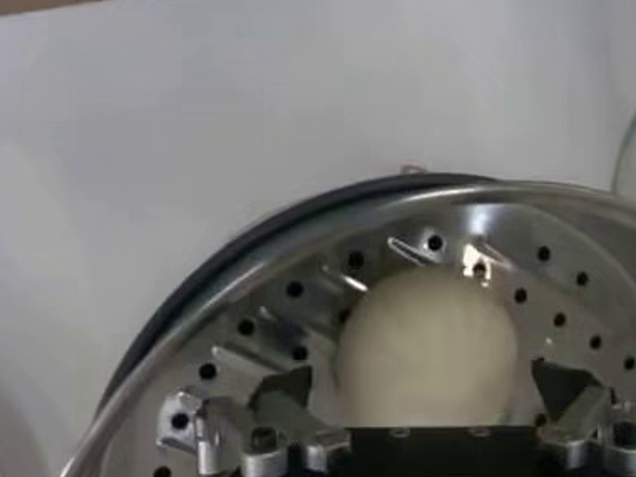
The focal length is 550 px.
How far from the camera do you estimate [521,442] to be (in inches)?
5.94

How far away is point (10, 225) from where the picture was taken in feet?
1.175

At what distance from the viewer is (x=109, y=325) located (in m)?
0.371

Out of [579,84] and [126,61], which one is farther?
[579,84]

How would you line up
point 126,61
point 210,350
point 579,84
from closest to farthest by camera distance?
point 210,350 < point 126,61 < point 579,84

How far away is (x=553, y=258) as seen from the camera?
243 mm

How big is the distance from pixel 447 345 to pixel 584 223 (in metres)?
0.084

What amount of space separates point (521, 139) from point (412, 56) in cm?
10.1

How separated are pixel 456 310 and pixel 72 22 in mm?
282

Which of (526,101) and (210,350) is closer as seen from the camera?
(210,350)

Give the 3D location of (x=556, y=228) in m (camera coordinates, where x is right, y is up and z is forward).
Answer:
(0.110, 0.005, 0.241)

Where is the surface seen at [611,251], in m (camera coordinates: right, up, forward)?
(0.138, -0.006, 0.241)

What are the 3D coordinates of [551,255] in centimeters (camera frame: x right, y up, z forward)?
(10.8, -0.8, 24.2)

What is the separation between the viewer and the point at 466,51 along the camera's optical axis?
0.381 m

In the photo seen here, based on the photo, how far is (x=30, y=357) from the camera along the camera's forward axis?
0.367 metres

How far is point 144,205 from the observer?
0.366 meters

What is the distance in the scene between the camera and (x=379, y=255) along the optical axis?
0.231 m

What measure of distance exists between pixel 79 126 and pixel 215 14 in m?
0.107

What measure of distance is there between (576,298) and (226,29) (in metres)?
0.265

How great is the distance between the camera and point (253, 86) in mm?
366

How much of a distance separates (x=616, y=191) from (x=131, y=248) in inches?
14.00

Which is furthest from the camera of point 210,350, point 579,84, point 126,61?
point 579,84
